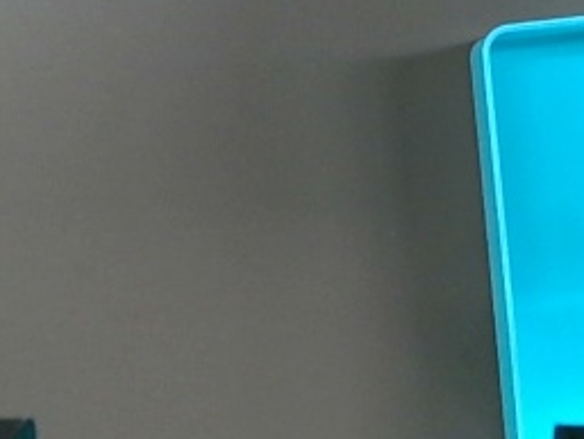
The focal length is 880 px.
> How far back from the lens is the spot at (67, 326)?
~24.0 inches
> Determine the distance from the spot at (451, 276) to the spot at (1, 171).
~12.0 inches
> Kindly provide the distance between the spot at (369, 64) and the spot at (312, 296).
~6.3 inches
